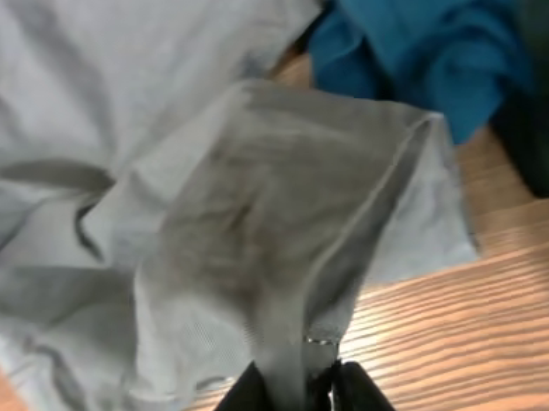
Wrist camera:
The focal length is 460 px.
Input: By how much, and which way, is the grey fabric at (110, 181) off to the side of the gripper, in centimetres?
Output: 14.3 left
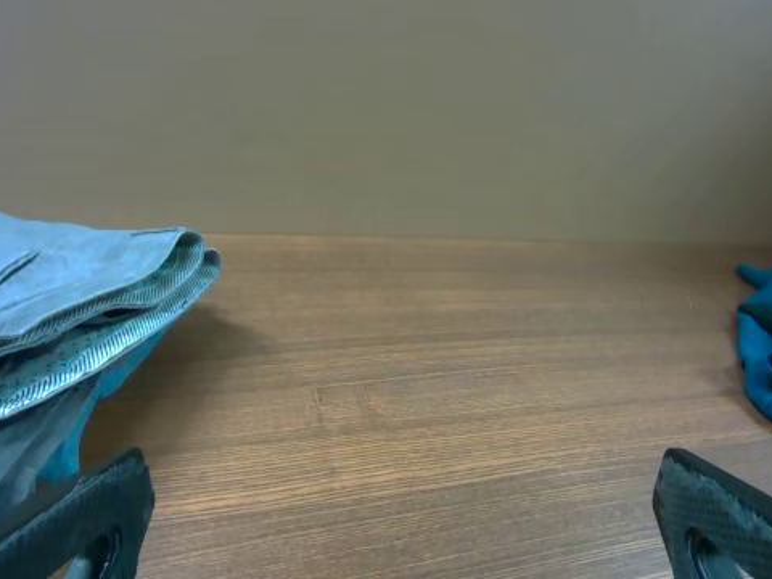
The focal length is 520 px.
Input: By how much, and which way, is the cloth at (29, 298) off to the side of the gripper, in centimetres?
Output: 21.1 left
